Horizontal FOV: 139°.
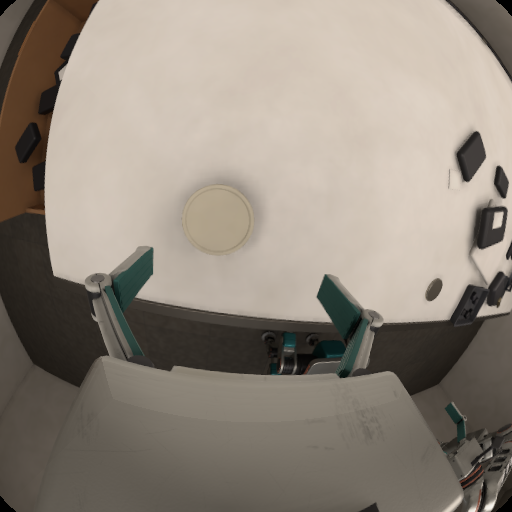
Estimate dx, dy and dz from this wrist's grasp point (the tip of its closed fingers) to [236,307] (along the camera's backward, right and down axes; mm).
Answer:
(-234, -25, 86)

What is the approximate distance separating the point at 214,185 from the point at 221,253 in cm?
9.6

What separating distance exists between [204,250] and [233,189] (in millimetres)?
95

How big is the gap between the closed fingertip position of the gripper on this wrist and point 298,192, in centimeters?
21.6

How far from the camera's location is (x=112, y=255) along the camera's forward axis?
1.119 feet

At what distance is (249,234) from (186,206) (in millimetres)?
95

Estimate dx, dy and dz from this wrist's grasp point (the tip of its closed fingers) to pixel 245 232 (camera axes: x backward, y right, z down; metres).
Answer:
(-0.120, -0.001, -0.048)

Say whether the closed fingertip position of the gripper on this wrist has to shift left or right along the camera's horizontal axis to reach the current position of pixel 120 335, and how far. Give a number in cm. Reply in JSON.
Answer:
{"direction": "left", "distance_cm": 4.1}

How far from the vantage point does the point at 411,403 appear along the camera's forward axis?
4.1 centimetres

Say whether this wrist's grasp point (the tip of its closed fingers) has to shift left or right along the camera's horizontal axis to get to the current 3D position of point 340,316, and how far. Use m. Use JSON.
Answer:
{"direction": "right", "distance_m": 0.075}

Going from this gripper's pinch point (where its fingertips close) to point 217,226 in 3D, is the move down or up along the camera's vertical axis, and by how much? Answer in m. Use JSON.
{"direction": "up", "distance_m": 0.055}

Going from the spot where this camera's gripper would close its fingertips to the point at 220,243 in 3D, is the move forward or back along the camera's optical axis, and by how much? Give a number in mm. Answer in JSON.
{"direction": "forward", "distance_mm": 123}

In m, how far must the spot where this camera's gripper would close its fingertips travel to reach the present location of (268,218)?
0.19

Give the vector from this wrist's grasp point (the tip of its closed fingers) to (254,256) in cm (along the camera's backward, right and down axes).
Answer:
(-19.6, 1.1, -1.4)

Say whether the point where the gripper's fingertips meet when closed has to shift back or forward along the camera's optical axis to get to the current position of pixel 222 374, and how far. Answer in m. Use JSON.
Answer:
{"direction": "back", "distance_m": 0.117}

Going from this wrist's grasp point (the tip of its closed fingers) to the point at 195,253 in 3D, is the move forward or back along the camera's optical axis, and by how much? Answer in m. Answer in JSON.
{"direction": "forward", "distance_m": 0.185}

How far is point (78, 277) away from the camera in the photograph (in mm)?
349

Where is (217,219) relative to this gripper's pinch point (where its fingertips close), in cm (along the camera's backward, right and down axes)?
(-11.0, -3.9, -6.4)

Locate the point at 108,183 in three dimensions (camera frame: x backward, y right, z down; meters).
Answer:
(-0.292, -0.257, -0.126)

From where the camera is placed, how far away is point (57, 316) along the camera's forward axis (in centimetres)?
117.4
